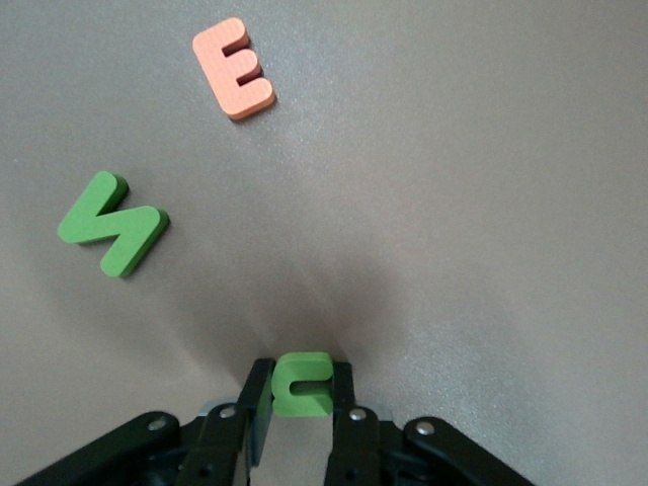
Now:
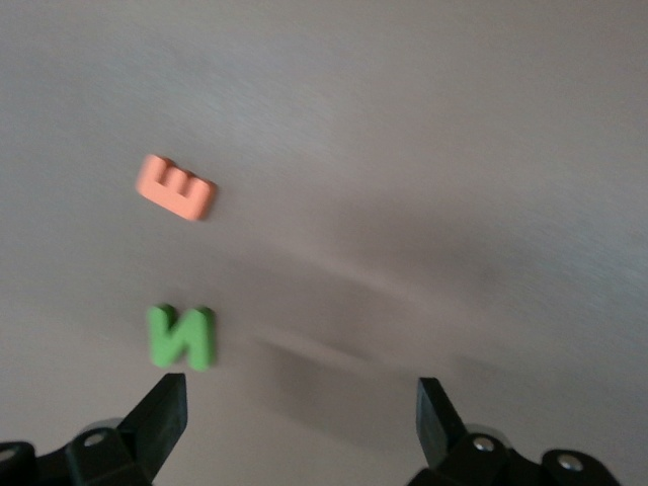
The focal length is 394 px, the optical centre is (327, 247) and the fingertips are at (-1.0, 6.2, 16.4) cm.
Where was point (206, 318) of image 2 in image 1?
[159, 224]
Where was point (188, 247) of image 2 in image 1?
[198, 140]
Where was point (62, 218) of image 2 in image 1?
out of view
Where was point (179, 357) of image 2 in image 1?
[93, 243]
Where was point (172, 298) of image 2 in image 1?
[135, 177]
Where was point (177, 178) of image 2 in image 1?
[246, 64]
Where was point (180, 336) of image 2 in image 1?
[116, 225]
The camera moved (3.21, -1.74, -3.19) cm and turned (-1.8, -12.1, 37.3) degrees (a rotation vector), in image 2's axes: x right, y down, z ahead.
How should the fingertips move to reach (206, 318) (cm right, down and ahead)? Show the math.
Match in image 1: (159, 224)
Lens distortion: small
Without the rotation = (159, 224) rotated by (1.8, 12.1, -37.3) degrees = (260, 289)
Parallax in x = 260 - 206 = 54 px
Pixels from centre = 260 - 327 = -67 px
Depth = (focal length × move right - pixels from centre × move ahead) / parallax = (394 × 3.21 - (-67) × (-3.19)) / 54 = (1264.74 - 213.73) / 54 = 1051.01 / 54 = 19.5 cm
Right of the camera = (x - centre x) × depth / focal length = (206 - 327) × 19.5 / 394 = -6.0 cm
Down from the camera = (y - centre y) × depth / focal length = (318 - 247) × 19.5 / 394 = 3.5 cm
Offset = (right, down, depth) - fingertips = (-6.0, 3.5, 19.5) - (-1.0, 6.2, 16.4) = (-5.0, -2.7, 3.1) cm
Between the fingers? no
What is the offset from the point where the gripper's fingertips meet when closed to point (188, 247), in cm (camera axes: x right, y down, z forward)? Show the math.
Match in image 1: (198, 140)
Lens distortion: small
Without the rotation = (198, 140) rotated by (1.8, 12.1, -37.3) degrees = (240, 204)
Parallax in x = 240 - 188 = 52 px
Pixels from centre = 240 - 327 = -87 px
Depth = (focal length × move right - pixels from centre × move ahead) / parallax = (394 × 3.21 - (-87) × (-3.19)) / 52 = (1264.74 - 277.53) / 52 = 987.21 / 52 = 19.0 cm
Right of the camera = (x - centre x) × depth / focal length = (188 - 327) × 19.0 / 394 = -6.7 cm
Down from the camera = (y - centre y) × depth / focal length = (247 - 247) × 19.0 / 394 = 0.0 cm
Offset = (right, down, depth) - fingertips = (-6.7, 0.0, 19.0) - (-1.0, 6.2, 16.4) = (-5.7, -6.2, 2.6) cm
Between the fingers? no
